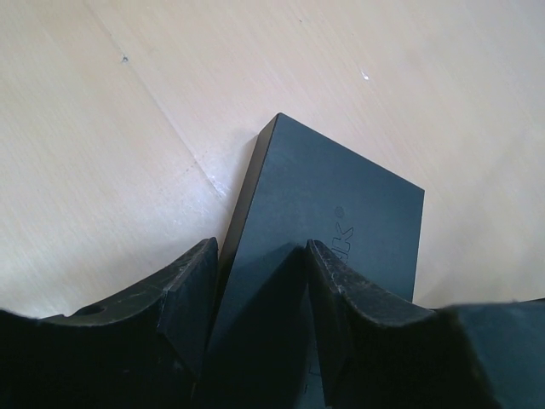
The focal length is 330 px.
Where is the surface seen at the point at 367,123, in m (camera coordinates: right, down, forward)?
(0.061, -0.056, 0.219)

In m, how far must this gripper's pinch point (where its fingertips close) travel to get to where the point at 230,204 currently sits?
0.03

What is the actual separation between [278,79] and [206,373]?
15.7cm

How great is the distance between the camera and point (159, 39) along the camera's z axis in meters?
0.17

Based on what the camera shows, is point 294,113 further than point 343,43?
No

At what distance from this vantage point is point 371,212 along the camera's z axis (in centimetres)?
17.3

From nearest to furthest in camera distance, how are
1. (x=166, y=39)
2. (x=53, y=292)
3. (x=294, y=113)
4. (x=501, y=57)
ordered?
(x=53, y=292)
(x=166, y=39)
(x=294, y=113)
(x=501, y=57)

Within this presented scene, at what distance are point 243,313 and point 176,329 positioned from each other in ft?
0.16

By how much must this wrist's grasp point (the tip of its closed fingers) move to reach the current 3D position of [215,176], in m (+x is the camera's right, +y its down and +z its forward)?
(-0.024, -0.032, 0.015)

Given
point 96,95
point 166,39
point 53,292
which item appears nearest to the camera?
point 53,292

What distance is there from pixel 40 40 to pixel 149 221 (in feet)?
0.30

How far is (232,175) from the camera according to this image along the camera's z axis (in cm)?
16.9

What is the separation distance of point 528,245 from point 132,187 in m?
0.30

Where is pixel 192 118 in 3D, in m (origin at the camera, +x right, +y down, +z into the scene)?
(-0.041, -0.046, 0.166)

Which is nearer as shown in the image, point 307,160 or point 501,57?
point 307,160

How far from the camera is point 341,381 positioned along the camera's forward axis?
0.250ft

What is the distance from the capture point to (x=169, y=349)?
0.08m

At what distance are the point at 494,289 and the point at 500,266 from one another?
0.066 feet

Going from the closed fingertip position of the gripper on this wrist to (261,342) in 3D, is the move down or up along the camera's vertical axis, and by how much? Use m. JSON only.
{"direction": "down", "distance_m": 0.038}

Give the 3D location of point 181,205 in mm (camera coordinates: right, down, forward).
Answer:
(-43, -2, 155)

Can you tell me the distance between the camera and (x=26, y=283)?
0.12 m

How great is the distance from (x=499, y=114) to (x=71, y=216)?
0.34m

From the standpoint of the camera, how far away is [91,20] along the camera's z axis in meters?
0.15

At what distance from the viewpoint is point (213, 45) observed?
181 millimetres

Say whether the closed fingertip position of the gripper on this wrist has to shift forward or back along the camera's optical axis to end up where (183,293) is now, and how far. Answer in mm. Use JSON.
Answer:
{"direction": "back", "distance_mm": 57}

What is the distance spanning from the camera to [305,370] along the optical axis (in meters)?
0.14

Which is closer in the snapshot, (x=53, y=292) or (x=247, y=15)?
(x=53, y=292)
